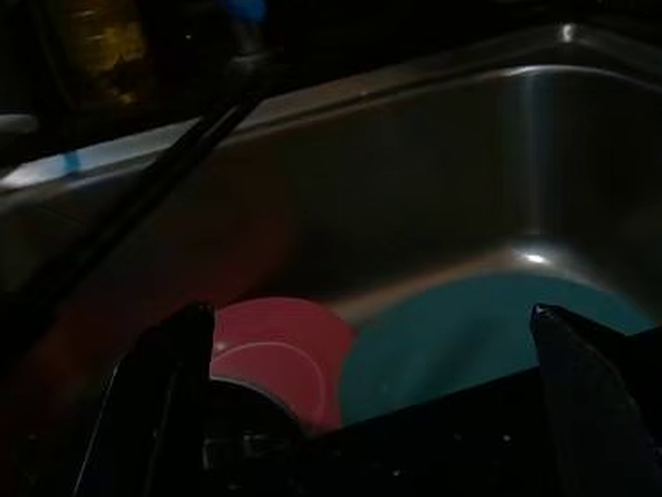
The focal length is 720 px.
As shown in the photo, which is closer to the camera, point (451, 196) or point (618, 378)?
point (618, 378)

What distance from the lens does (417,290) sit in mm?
573

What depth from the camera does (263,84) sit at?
53.1 cm

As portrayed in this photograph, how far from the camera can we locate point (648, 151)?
0.454 metres

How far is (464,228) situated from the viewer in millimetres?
569

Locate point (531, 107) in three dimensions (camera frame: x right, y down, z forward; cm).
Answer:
(14.6, -10.4, 52.7)

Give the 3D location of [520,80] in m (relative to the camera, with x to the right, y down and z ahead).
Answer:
(0.138, -0.123, 0.524)

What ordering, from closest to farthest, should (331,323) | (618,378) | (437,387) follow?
(618,378) → (437,387) → (331,323)

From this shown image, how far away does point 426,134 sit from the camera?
0.537 m

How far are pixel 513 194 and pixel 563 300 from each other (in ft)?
0.340

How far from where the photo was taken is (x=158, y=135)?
515 mm

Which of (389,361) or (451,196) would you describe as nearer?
(389,361)

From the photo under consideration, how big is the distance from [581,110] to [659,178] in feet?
0.261

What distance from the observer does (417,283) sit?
1.885 feet

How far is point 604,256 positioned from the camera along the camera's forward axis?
514 millimetres

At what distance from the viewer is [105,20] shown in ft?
1.710

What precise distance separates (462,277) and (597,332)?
1.567 ft

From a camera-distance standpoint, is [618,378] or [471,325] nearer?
[618,378]

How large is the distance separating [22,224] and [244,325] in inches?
6.76

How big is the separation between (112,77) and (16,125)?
94 millimetres

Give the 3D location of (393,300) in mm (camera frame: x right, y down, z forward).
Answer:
(48, 41, 571)

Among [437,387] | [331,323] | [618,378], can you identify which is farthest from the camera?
[331,323]

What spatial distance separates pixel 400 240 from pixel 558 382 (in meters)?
0.463
